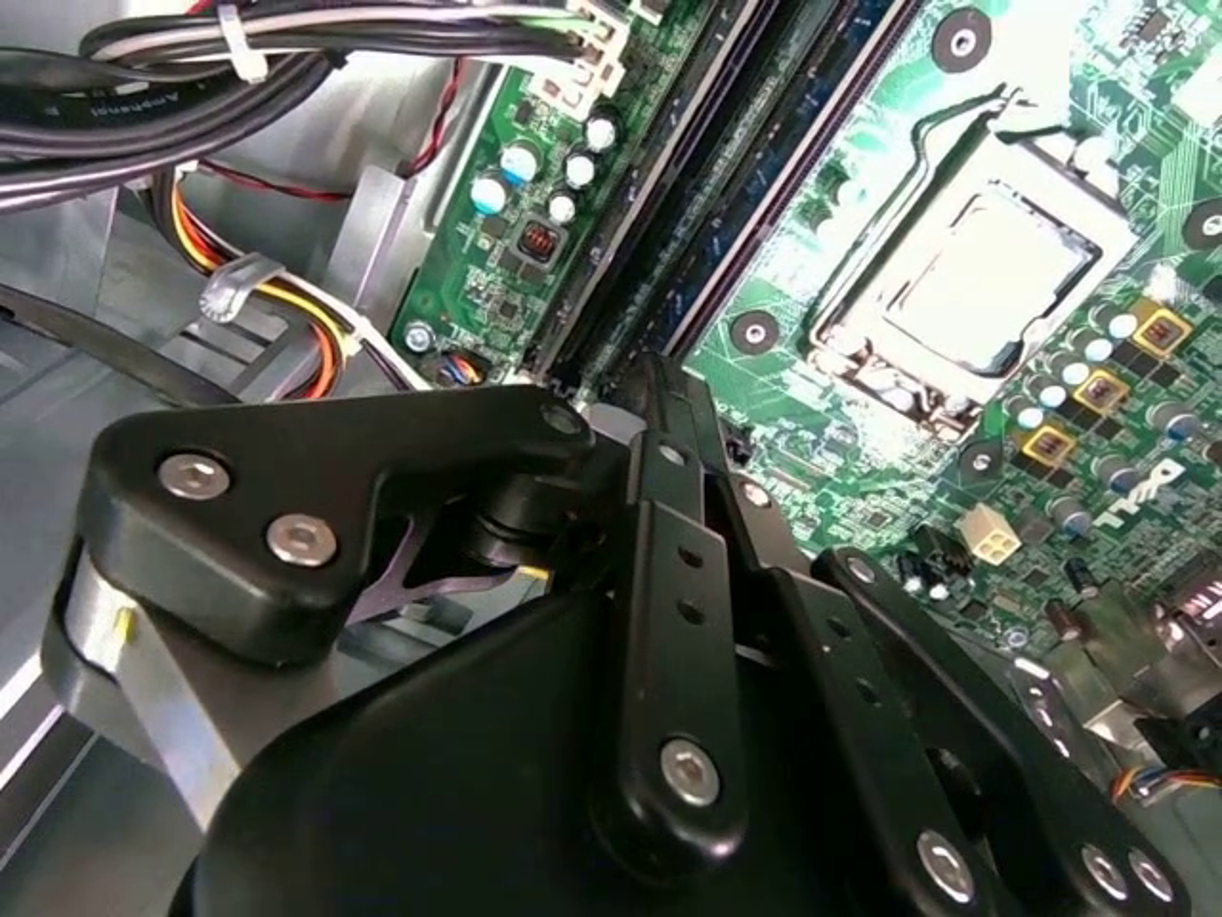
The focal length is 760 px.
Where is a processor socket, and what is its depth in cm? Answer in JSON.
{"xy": [995, 239], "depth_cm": 17.1}
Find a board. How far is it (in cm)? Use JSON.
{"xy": [854, 476], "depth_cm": 21.3}
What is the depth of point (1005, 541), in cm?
21.0
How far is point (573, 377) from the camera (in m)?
0.194
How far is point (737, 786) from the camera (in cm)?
6.4
